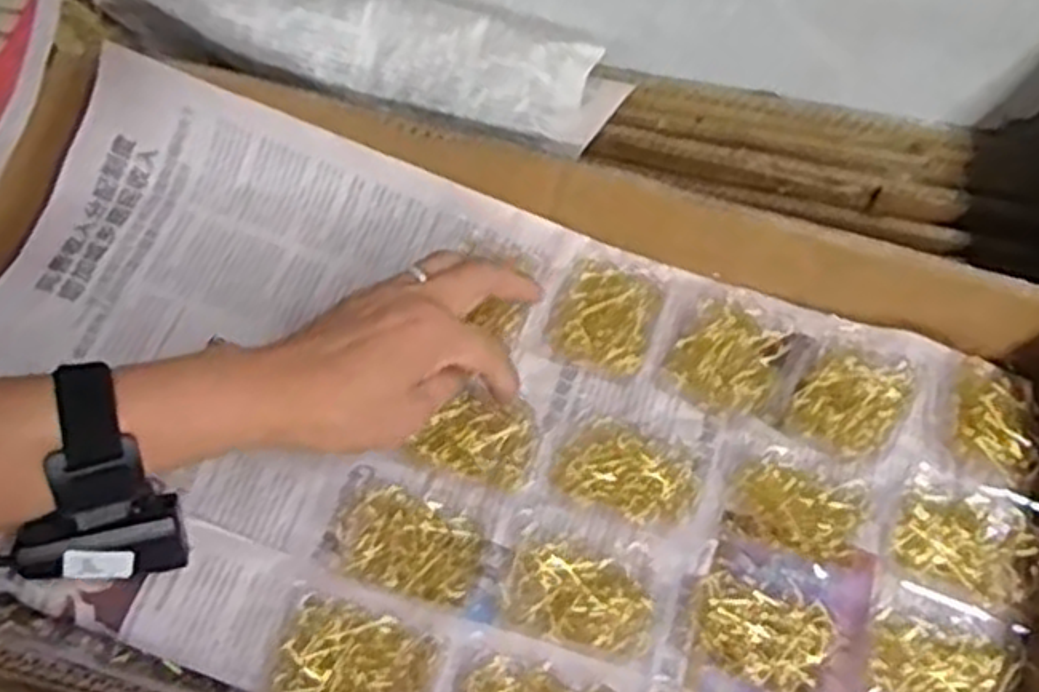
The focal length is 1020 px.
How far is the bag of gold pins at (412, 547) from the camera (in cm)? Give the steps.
Endpoints: (334, 511), (497, 567)
Actual size ≈ 8.2 cm
Size in pixels = sqrt((497 - 334)^2 + (567 - 511)^2) = 172 px
Depth = focal length * actual size / size in pixels = 1020 * 8.2 / 172 = 48.6 cm
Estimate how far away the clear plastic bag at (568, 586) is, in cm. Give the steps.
Endpoints: (507, 563), (656, 611)
Actual size ≈ 7.4 cm
Size in pixels = sqrt((656 - 507)^2 + (611 - 563)^2) = 157 px
Depth = focal length * actual size / size in pixels = 1020 * 7.4 / 157 = 48.1 cm
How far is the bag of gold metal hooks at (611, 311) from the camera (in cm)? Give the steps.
Endpoints: (620, 267), (586, 366)
Actual size ≈ 5.7 cm
Size in pixels = sqrt((620 - 586)^2 + (366 - 267)^2) = 105 px
Depth = focal length * actual size / size in pixels = 1020 * 5.7 / 105 = 55.4 cm
